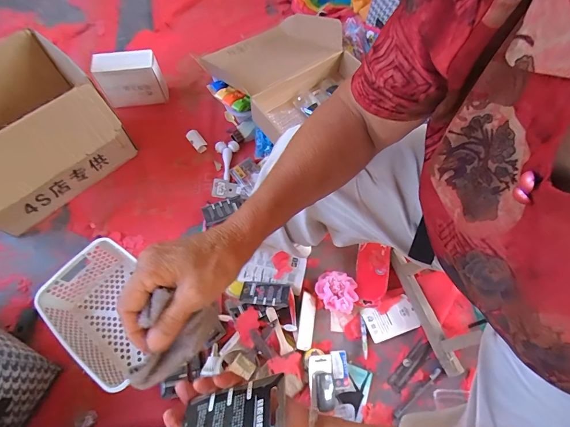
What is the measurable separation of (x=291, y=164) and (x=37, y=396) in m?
0.729

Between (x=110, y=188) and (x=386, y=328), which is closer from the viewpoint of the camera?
(x=386, y=328)

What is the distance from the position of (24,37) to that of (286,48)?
0.684 metres

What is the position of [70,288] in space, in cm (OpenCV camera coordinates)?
(-48.2, 16.9, 72.0)

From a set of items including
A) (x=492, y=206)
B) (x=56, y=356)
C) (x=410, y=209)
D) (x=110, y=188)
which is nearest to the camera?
(x=492, y=206)

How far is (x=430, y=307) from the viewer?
2.357 ft

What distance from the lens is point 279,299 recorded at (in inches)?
28.08

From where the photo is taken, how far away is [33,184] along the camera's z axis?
0.686 m

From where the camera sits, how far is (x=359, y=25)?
1.081 metres

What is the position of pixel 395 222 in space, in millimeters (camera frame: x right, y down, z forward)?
(140, 11, 408)

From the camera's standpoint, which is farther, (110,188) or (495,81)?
(110,188)

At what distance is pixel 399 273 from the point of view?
761mm

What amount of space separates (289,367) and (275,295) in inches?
5.86

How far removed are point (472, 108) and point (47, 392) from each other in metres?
0.874

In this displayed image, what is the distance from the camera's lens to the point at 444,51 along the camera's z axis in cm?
20.9

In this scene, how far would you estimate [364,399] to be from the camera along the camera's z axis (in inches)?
25.59

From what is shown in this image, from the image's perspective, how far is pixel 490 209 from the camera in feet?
0.751

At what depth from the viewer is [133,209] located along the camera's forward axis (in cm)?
86.6

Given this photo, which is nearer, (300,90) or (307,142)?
(307,142)

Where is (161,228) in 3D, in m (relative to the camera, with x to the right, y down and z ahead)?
(-0.324, 0.039, 0.846)

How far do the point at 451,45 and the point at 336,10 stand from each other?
4.227 ft

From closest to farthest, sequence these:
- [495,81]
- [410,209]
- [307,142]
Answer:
[495,81]
[307,142]
[410,209]

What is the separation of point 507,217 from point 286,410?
227mm
